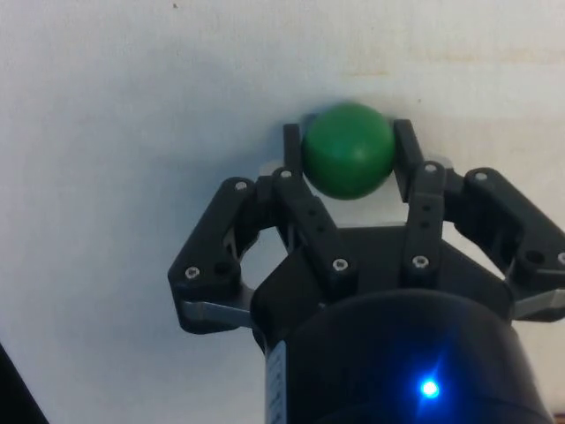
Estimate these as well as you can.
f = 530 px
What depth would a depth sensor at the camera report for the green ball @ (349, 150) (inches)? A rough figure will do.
9

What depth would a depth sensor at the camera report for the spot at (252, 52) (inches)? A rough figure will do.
10

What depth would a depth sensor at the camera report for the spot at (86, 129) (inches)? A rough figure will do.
11

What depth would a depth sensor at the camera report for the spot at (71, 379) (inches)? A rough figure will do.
15

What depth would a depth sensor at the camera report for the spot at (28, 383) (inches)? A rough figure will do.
16

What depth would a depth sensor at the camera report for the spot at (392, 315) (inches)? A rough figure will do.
5

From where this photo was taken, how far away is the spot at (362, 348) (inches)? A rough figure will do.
4

